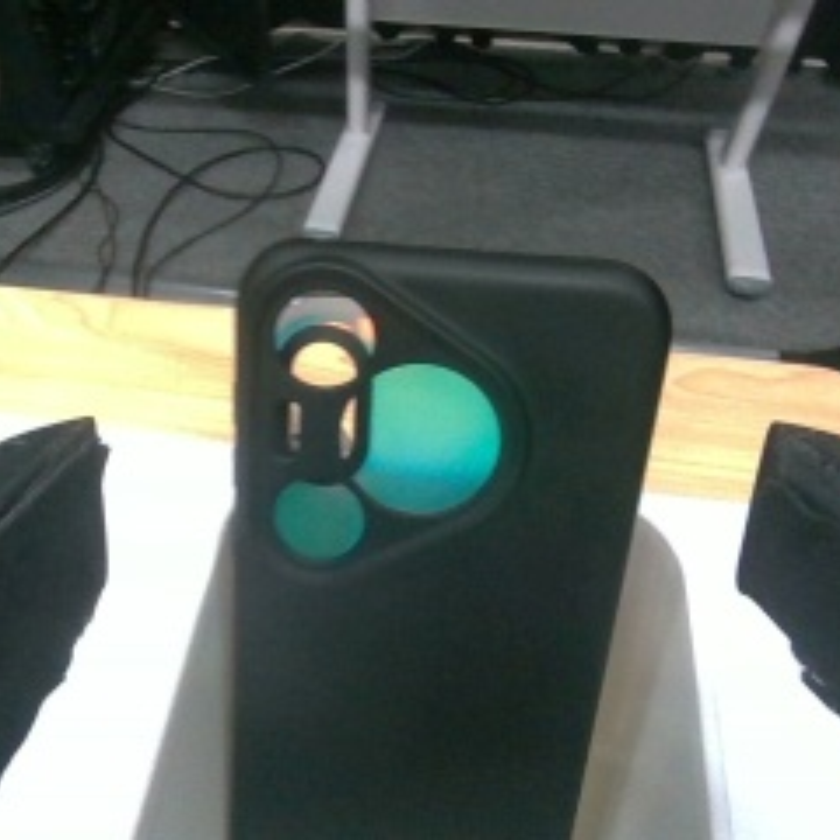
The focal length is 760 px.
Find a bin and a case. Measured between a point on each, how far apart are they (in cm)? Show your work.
Bin: at (673, 673), depth ≈ 14.9 cm
Case: at (446, 579), depth ≈ 14.5 cm
Difference across the image ≈ 5.0 cm
Depth difference = 14.9 - 14.5 = 0.4 cm
Straight-line distance = √(difference across the image² + depth difference²) = √(5.0² + 0.4²) = 5.0 cm
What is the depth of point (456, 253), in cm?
13.3
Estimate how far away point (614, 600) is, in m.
0.143
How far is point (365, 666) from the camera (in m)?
0.151
